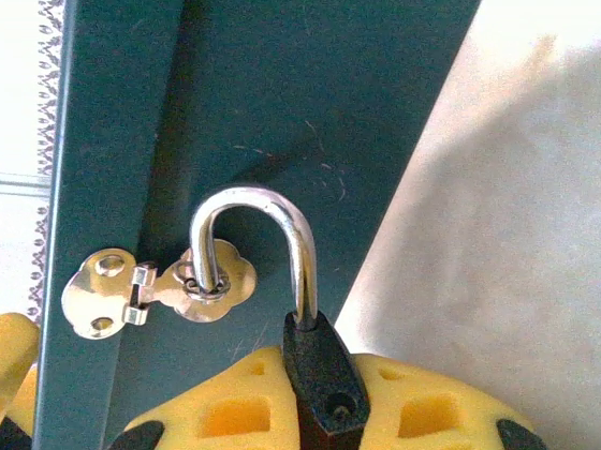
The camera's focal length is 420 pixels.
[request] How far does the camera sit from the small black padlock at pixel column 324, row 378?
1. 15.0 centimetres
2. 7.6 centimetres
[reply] 2. 7.6 centimetres
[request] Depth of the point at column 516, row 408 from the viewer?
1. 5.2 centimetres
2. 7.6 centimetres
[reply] 2. 7.6 centimetres
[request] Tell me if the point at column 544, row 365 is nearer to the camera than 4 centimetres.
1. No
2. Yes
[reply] 1. No
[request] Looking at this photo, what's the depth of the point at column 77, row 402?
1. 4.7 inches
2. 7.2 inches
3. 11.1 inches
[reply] 1. 4.7 inches
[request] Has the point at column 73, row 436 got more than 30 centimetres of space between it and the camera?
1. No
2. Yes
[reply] 1. No
